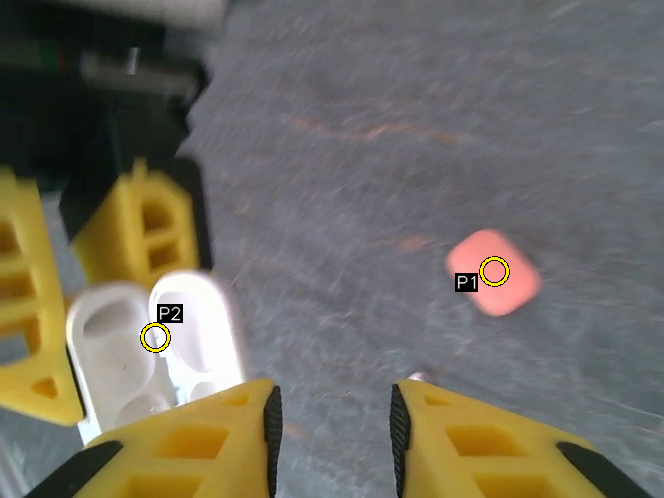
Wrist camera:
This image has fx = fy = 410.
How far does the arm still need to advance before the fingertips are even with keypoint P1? 177 mm
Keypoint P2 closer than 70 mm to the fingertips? yes
